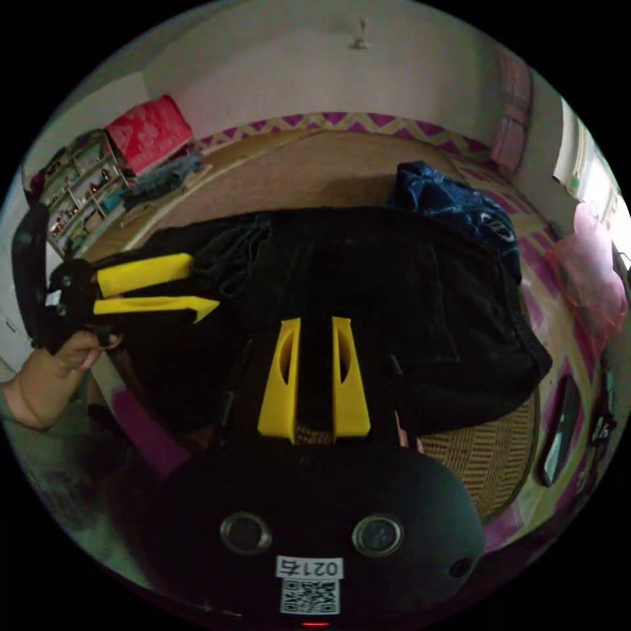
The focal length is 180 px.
**The spot at pixel (256, 208) is how far from the camera?
[1] 40.5 centimetres
[2] 19.1 centimetres**
[1]

**how far is the spot at pixel (432, 188) from the spot at pixel (277, 205) in real life
[1] 36.4 centimetres
[2] 75.3 centimetres**
[1]

**Camera distance of the spot at pixel (215, 202)?
[1] 23.0 centimetres
[2] 5.4 centimetres
[3] 47.6 centimetres
[4] 11.2 centimetres**
[3]

**So how far away from us is the spot at pixel (279, 181) in this picture?
[1] 49.5 centimetres
[2] 32.8 centimetres
[3] 74.9 centimetres**
[1]

**depth of the spot at pixel (277, 205)
[1] 18.4 centimetres
[2] 87.6 centimetres
[3] 40.2 centimetres**
[3]

**Could you figure out which of the spot at pixel (432, 188) and the spot at pixel (227, 192) is farther away?
[1] the spot at pixel (432, 188)
[2] the spot at pixel (227, 192)**
[2]

**If you stretched a string from the spot at pixel (256, 208) straight to the spot at pixel (215, 202), how long would it be?
[1] 12.5 centimetres
[2] 21.2 centimetres**
[2]

